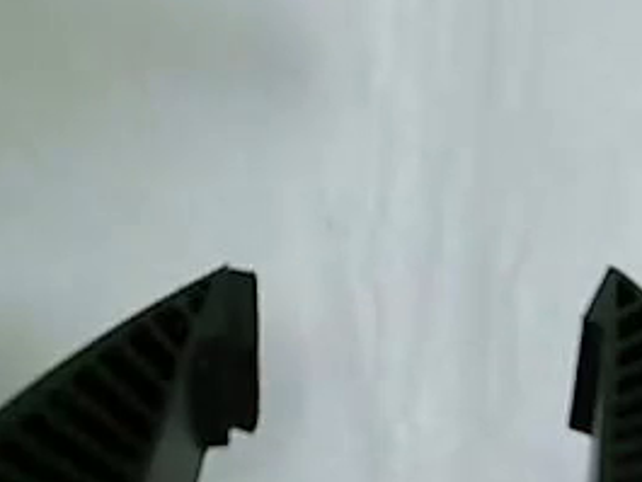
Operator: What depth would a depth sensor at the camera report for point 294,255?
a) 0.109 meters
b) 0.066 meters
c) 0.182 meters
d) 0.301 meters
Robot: c)
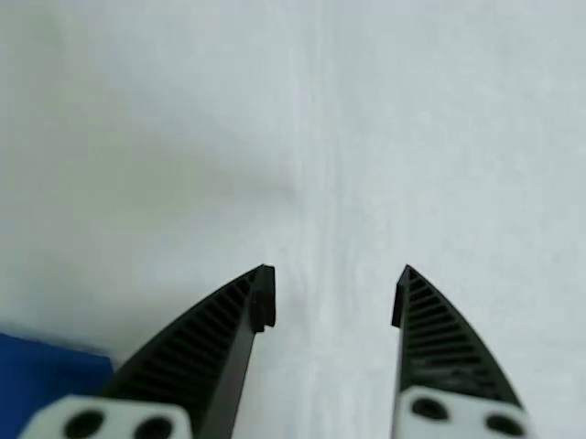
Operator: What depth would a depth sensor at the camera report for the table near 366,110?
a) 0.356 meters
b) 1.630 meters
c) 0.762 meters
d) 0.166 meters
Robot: d)
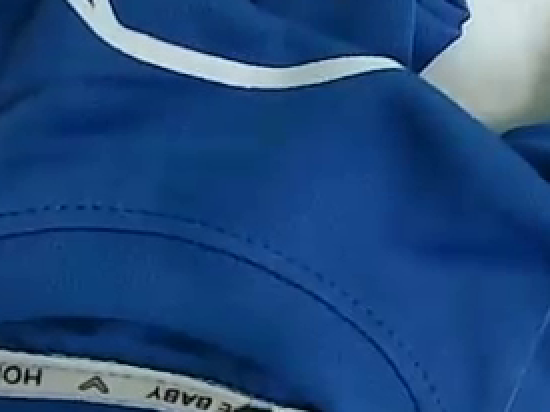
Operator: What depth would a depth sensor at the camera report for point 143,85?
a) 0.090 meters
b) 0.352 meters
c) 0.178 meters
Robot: c)
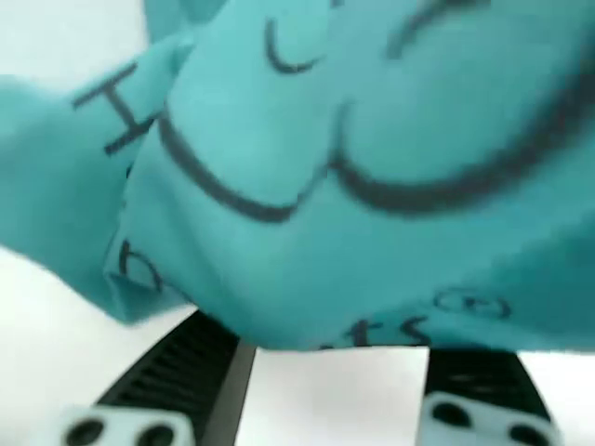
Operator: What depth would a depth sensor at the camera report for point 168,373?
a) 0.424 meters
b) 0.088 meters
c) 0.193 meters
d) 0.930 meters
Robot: b)
